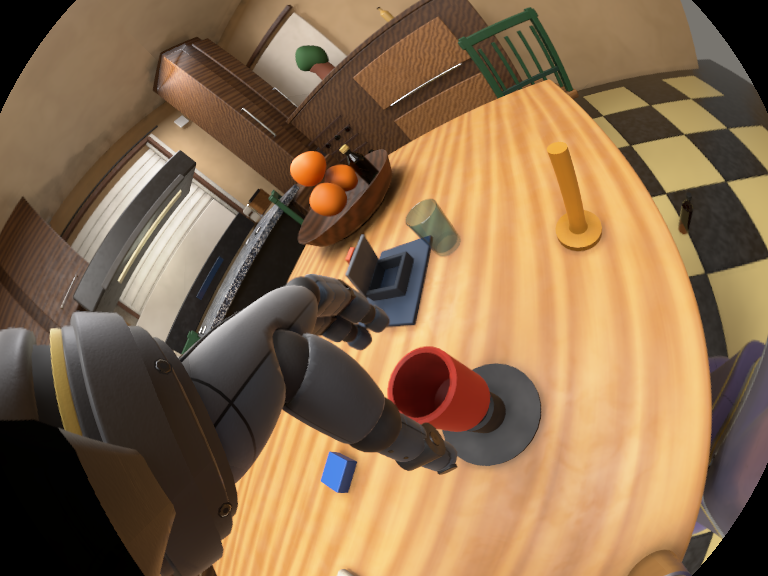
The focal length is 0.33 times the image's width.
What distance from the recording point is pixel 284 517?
318mm

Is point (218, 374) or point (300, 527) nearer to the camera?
point (218, 374)

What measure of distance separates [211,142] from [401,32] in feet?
8.14

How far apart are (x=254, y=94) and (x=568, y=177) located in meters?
2.60

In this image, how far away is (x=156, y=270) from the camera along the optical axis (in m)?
1.71

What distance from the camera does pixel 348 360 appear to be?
7.7 cm

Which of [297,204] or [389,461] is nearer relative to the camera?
[389,461]

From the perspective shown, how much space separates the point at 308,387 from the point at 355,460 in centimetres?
33.7

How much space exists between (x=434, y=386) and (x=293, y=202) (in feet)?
5.64

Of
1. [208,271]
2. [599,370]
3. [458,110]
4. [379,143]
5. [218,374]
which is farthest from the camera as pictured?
[379,143]

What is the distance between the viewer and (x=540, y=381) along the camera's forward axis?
0.22 meters

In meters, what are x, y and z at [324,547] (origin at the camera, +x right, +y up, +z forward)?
(-0.092, -0.403, 0.239)

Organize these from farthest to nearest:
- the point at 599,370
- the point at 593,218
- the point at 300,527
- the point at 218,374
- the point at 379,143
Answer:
the point at 379,143, the point at 300,527, the point at 593,218, the point at 599,370, the point at 218,374

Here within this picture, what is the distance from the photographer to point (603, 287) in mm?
212

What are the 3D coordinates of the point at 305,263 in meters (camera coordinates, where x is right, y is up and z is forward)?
(-0.284, 0.089, 0.888)

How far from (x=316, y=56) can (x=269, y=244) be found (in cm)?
165.3

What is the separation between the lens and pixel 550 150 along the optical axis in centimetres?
19.3

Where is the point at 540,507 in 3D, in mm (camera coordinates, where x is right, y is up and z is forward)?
(147, -207, 142)

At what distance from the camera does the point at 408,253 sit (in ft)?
1.46

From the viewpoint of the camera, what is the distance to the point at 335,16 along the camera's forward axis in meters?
1.41

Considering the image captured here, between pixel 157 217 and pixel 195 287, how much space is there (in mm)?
590

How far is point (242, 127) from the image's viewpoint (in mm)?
1687

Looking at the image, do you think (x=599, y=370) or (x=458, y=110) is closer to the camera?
(x=599, y=370)
